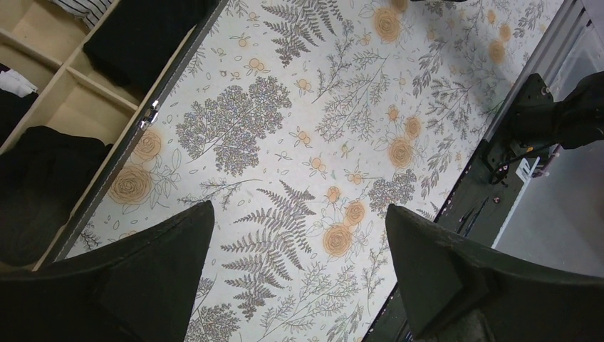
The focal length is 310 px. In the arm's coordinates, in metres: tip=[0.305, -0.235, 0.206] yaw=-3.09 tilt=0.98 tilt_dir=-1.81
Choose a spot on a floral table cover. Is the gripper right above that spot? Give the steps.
Floral table cover: pixel (330, 107)
Spot straight below the gripper: (229, 199)
Offset right in the image ≈ 0.118 m
Offset up in the image ≈ 0.110 m
Image right, in the arm's axes = (cos(yaw), sin(yaw)) = (cos(-3.09), sin(-3.09)) = (-0.999, -0.052)
Image up, in the arm's axes = (-sin(yaw), cos(yaw)) = (0.052, -0.999)
Move = offset right × image right + offset up × image up = 0.118 × (-0.999, -0.052) + 0.110 × (0.052, -0.999) = (-0.112, -0.116) m
New position = tip + move = (0.305, -0.235) + (-0.112, -0.116) = (0.193, -0.351) m
Distance to move = √((-0.112)² + (-0.116)²) = 0.161 m
Lined up (within 0.02 m)? 0.161 ≥ 0.02, so no
